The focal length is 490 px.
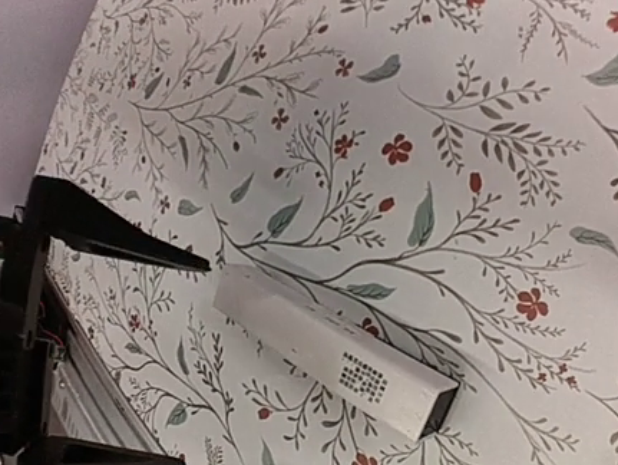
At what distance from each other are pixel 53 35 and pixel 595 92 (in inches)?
27.05

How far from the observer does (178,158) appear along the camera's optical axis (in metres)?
0.381

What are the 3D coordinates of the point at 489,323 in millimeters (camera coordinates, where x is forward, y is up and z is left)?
(205, -40, -80)

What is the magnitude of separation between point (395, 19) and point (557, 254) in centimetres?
16.1

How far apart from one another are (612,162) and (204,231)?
0.867 feet

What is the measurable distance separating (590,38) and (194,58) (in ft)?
1.009

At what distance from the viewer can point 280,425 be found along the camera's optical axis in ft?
0.909

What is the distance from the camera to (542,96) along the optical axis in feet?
0.659

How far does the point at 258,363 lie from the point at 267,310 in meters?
0.050

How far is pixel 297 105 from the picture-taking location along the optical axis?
301 mm

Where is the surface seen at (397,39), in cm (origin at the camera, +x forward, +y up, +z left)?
(25.8, 10.9, -4.8)

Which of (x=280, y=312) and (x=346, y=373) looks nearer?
(x=346, y=373)

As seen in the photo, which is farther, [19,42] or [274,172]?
[19,42]

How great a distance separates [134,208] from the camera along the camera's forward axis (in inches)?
16.49

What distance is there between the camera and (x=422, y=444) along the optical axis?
21.7 cm

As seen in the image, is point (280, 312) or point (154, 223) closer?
point (280, 312)

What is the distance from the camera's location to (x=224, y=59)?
361mm

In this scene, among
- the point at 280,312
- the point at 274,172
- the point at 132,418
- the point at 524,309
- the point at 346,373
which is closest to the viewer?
the point at 524,309

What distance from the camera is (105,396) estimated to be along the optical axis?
423 mm

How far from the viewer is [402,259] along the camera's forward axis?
23.9cm

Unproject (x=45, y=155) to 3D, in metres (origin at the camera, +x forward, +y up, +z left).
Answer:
(0.618, 0.110, 0.372)

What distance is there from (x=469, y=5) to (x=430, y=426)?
0.696 ft

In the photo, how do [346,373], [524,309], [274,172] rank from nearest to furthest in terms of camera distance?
1. [524,309]
2. [346,373]
3. [274,172]
